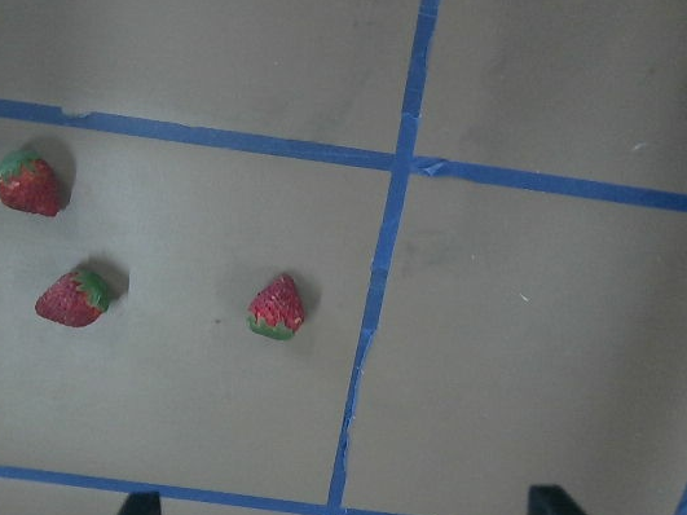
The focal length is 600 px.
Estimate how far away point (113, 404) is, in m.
0.383
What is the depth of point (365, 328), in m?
0.364
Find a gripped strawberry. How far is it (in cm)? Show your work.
Pixel: (25, 177)
Endpoints: (15, 151), (35, 213)
Apparent span = √((35 - 15)² + (213 - 151)²) = 65 px
Real span ≈ 3.3 cm
Distance = focal length · real span / apparent span = 600 · 3.3 / 65 = 30.5 cm
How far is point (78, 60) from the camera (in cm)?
31.6
